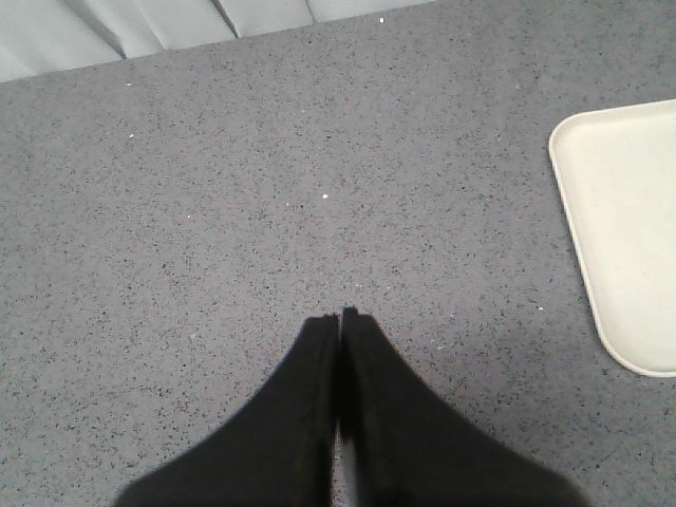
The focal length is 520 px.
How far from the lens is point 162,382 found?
1.384 ft

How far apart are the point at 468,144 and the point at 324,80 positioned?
16.9 cm

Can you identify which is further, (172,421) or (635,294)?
(172,421)

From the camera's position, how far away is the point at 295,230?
46.3cm

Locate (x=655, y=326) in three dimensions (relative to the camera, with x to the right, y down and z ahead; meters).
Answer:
(0.220, 0.067, 0.363)

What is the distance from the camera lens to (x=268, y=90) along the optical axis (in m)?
0.551

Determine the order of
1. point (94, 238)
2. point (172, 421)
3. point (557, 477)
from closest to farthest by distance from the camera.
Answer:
point (557, 477), point (172, 421), point (94, 238)

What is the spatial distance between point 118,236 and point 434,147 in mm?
312

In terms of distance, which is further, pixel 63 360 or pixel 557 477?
pixel 63 360

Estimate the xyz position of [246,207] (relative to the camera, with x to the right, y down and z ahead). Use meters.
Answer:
(-0.087, -0.021, 0.486)

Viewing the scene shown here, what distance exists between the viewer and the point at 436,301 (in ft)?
1.334

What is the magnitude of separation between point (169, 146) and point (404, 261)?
0.920ft

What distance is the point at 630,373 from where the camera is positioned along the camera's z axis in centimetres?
35.5

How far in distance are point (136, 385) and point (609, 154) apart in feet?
1.419

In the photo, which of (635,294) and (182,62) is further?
(182,62)

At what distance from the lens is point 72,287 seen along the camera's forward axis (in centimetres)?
48.5

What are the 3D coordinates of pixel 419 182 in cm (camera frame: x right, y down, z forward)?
(7.2, -4.3, 46.1)

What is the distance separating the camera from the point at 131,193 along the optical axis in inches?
20.58

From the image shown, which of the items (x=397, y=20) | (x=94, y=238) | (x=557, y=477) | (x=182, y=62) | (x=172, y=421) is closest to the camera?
(x=557, y=477)

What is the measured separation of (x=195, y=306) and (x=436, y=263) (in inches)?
8.20

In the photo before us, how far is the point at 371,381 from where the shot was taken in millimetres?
88

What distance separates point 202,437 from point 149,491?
36.6 cm

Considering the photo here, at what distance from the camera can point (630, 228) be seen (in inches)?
15.75
